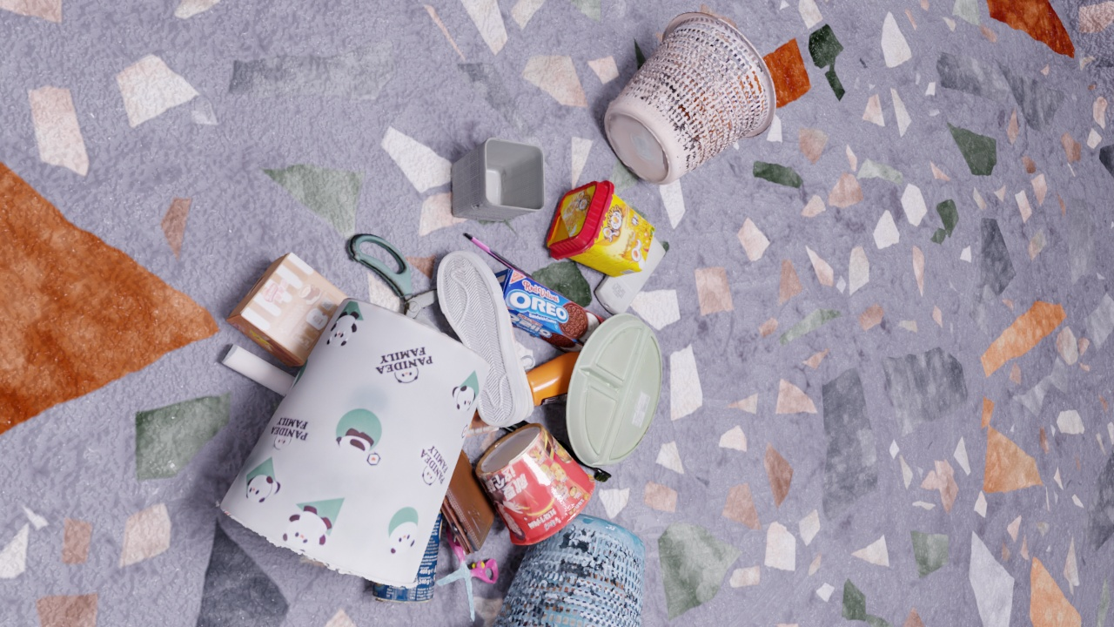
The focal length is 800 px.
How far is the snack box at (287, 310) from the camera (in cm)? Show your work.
Edge pixels: (316, 270), (259, 345)
Physical size parallel to the image plane ≈ 10.9 cm
Size in the image = sqrt((316 - 259)^2 + (345 - 270)^2) = 94 px
Depth = focal length * physical size / size in the image = 800 * 10.9 / 94 = 92.8 cm
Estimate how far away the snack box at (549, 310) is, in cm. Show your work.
Edge pixels: (495, 275), (595, 328)
Physical size parallel to the image plane ≈ 16.3 cm
Size in the image = sqrt((595 - 495)^2 + (328 - 275)^2) = 113 px
Depth = focal length * physical size / size in the image = 800 * 16.3 / 113 = 115.4 cm
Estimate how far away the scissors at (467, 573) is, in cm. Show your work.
Edge pixels: (450, 525), (472, 621)
Physical size parallel to the image plane ≈ 12.8 cm
Size in the image = sqrt((472 - 450)^2 + (621 - 525)^2) = 98 px
Depth = focal length * physical size / size in the image = 800 * 12.8 / 98 = 104.5 cm
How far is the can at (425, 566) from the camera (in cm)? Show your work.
Edge pixels: (442, 516), (372, 593)
Physical size parallel to the image plane ≈ 12.9 cm
Size in the image = sqrt((442 - 372)^2 + (593 - 516)^2) = 104 px
Depth = focal length * physical size / size in the image = 800 * 12.9 / 104 = 99.2 cm
